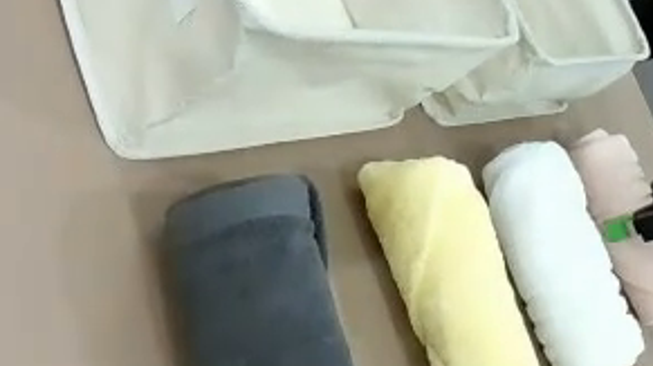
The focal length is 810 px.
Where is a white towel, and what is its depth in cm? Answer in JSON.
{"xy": [553, 248], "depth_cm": 66.3}
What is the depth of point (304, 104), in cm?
49.6
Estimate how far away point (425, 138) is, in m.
0.679
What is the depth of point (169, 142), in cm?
45.0
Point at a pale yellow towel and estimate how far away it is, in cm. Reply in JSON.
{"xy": [429, 214], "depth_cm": 54.6}
